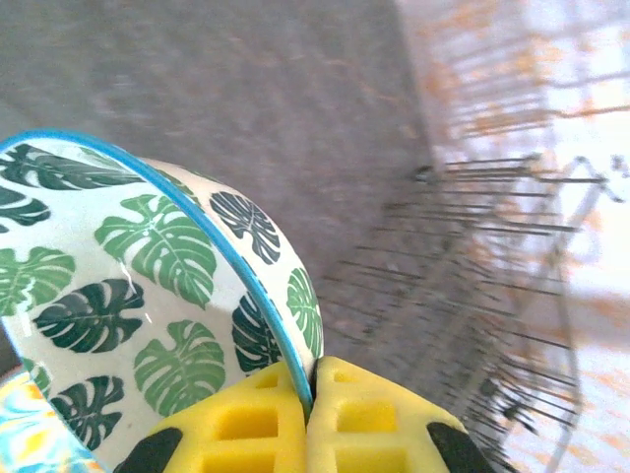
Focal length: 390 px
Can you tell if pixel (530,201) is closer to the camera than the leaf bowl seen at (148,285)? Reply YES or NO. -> NO
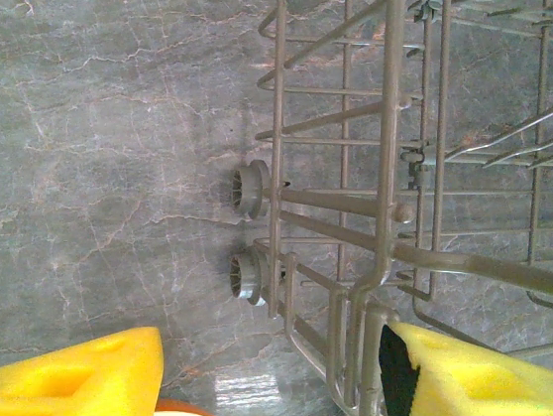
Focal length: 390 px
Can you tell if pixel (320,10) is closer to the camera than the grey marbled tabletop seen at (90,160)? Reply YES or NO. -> NO
